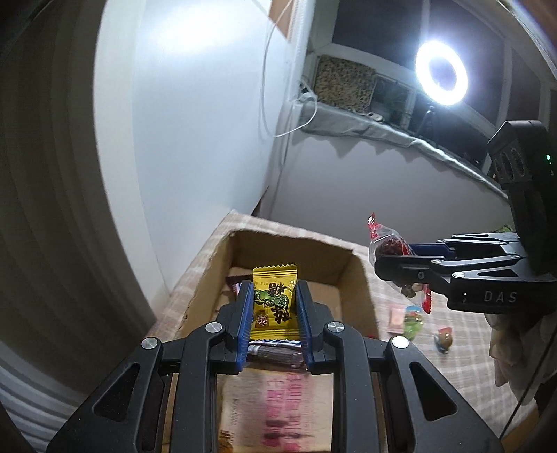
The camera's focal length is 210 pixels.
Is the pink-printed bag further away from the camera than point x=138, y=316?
No
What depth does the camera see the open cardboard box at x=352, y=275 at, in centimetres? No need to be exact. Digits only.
25
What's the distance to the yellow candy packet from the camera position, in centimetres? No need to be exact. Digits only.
12
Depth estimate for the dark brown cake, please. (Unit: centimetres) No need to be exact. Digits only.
Not in this picture
